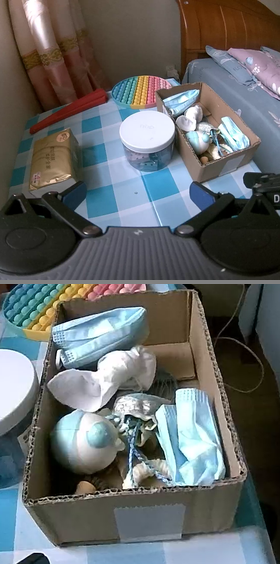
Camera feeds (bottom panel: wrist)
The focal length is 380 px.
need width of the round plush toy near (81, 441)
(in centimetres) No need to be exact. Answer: Probably around 5 cm.
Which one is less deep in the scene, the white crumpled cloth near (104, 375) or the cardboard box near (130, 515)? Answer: Looks like the cardboard box.
